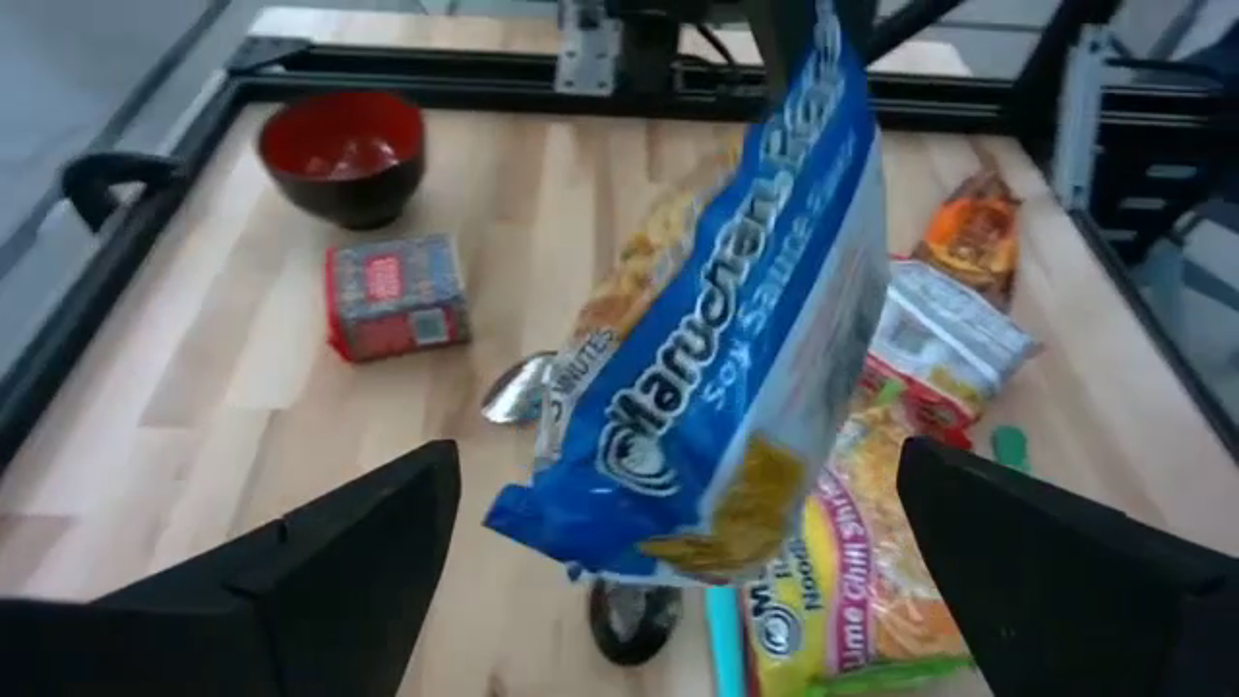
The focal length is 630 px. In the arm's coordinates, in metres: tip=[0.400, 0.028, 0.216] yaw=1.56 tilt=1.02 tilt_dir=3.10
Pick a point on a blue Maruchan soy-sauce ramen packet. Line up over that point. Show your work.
Blue Maruchan soy-sauce ramen packet: pixel (711, 359)
Where the gripper would land: (682, 463)
Gap right in the image ≈ 0.003 m
Gap up in the image ≈ 0.008 m
Image right, in the arm's axes = (cos(yaw), sin(yaw)) = (cos(1.56), sin(1.56)) = (0.011, 1.000)
Image up, in the arm's axes = (-sin(yaw), cos(yaw)) = (-1.000, 0.011)
Move = gap right × image right + gap up × image up = 0.003 × (0.011, 1.000) + 0.008 × (-1.000, 0.011) = (-0.008, 0.003) m
New position = tip + move = (0.400, 0.028) + (-0.008, 0.003) = (0.392, 0.031) m
Length of the move = √((-0.008)² + 0.003²) = 0.009 m
Lined up before the move (within 0.02 m)? 0.009 < 0.02, so yes
